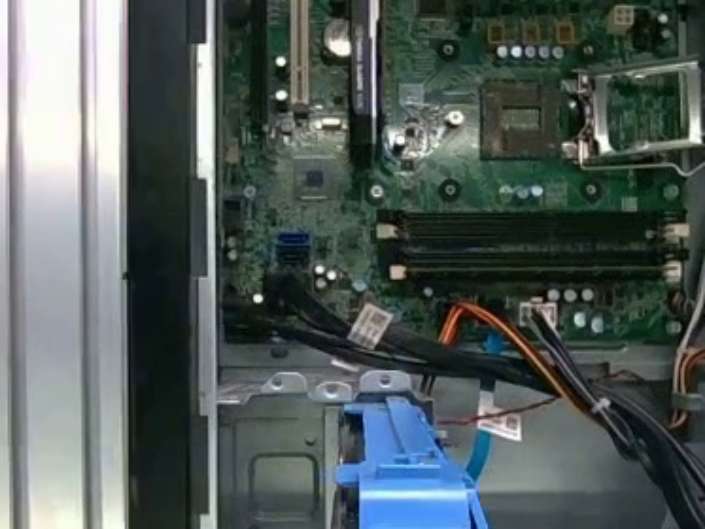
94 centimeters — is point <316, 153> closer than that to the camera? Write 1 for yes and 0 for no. 1
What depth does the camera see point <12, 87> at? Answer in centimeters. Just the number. 42.7
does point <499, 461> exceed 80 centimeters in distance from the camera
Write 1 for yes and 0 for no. 0
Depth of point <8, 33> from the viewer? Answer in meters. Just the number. 0.427
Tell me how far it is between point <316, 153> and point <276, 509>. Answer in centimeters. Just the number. 19.1
